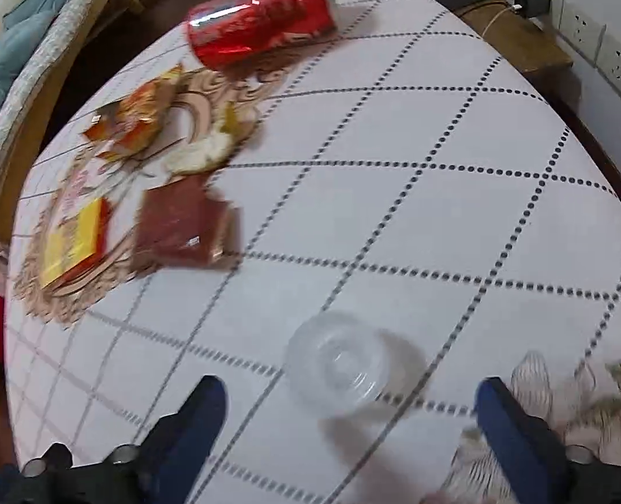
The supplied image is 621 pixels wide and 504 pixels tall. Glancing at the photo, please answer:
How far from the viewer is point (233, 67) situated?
0.26m

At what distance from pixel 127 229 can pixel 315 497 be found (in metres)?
0.22

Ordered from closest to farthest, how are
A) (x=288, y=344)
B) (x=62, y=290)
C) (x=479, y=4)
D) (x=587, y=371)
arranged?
(x=587, y=371) → (x=288, y=344) → (x=62, y=290) → (x=479, y=4)

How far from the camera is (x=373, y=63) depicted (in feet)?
0.68

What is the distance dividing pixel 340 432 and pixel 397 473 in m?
0.03

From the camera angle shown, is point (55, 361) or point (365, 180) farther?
point (55, 361)

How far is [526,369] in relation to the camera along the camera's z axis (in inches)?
4.76

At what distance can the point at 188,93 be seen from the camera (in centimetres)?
27.6

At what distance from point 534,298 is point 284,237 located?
0.410 feet

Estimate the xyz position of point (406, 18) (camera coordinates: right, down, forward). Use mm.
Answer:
(64, -174, 214)

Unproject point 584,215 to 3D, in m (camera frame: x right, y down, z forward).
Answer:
(0.126, -0.020, 0.130)

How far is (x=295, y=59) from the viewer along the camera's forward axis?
23.7 cm

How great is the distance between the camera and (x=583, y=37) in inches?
13.59

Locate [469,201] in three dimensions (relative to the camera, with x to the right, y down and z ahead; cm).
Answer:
(7.4, -2.5, 15.4)

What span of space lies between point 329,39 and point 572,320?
24.1 centimetres

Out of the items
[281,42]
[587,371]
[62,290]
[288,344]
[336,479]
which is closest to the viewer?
[587,371]

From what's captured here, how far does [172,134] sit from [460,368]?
0.855 feet

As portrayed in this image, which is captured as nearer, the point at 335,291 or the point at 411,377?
the point at 411,377

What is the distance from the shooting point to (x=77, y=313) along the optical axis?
24.3cm

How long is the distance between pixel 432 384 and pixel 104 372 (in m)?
0.21

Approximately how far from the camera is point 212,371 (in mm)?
177

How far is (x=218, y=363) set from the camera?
0.581 feet

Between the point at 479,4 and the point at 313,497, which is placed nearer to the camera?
the point at 313,497
